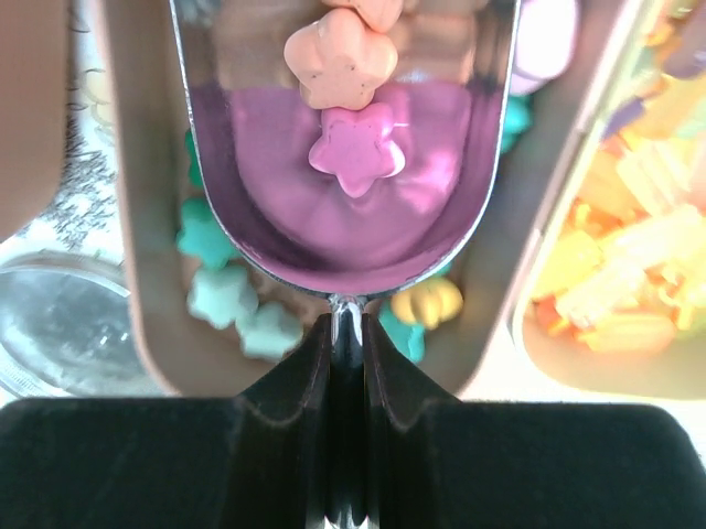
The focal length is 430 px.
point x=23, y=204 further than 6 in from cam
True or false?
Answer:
false
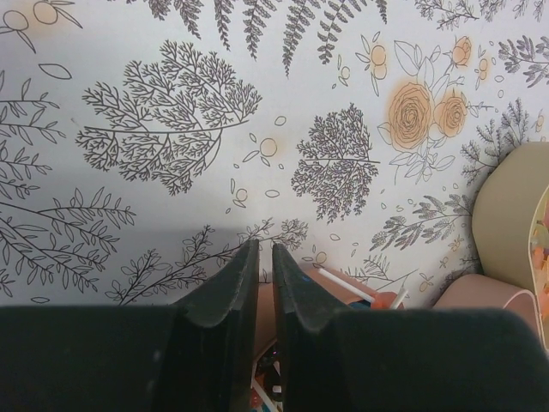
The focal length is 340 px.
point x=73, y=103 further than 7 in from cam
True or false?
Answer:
false
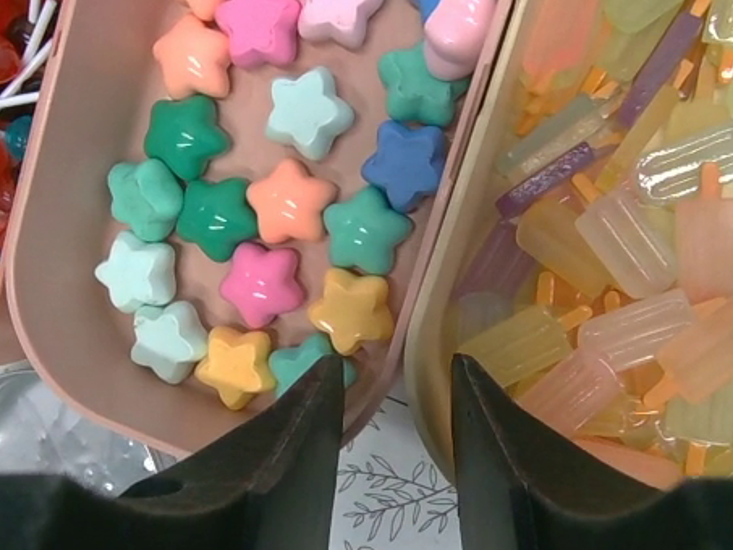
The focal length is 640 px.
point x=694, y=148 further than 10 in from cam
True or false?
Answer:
false
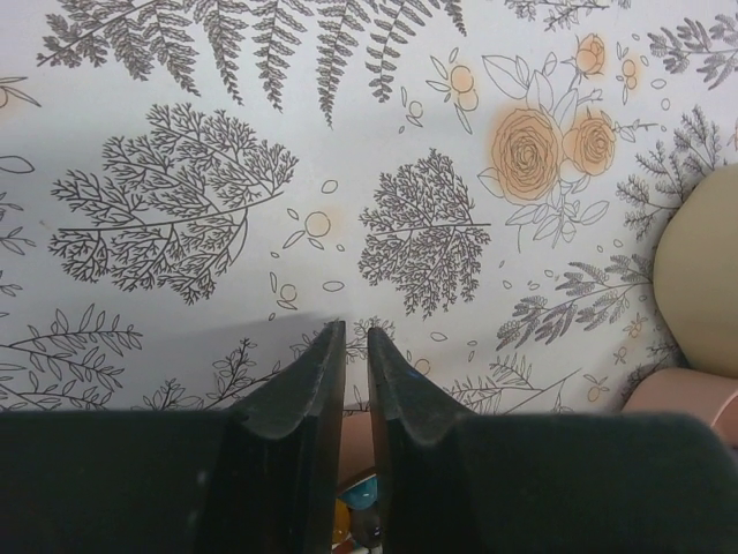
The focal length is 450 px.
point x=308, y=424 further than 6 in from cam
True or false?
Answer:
false
